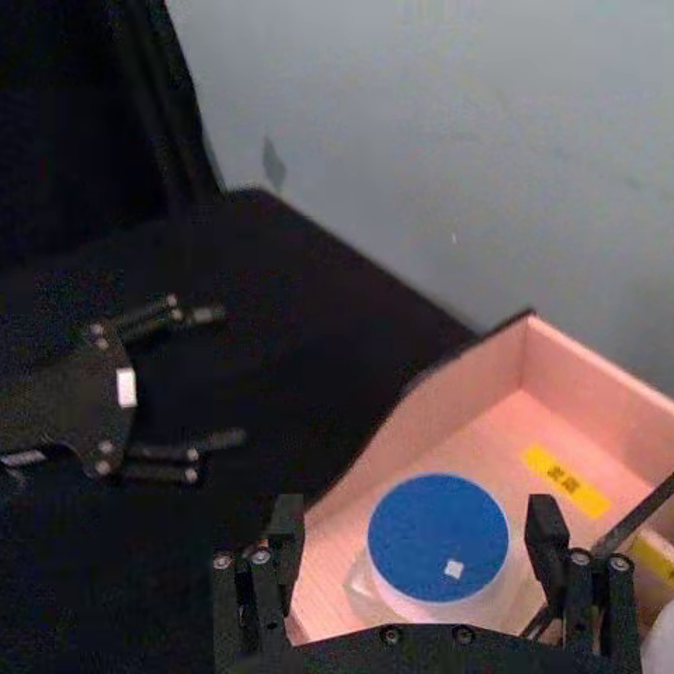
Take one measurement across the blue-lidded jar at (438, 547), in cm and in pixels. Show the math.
Real size: about 5.1 cm
Endpoints: (368, 546), (508, 549)
Size in the image = sqrt((508 - 368)^2 + (549 - 546)^2) = 140 px
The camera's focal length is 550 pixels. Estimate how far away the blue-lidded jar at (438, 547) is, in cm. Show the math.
Depth = focal length * real size / size in the image = 550 * 5.1 / 140 = 20.0 cm
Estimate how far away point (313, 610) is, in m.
0.242
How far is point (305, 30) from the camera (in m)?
0.495
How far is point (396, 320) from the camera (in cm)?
52.2
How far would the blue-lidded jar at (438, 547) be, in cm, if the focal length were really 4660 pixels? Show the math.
Depth = focal length * real size / size in the image = 4660 * 5.1 / 140 = 169.8 cm
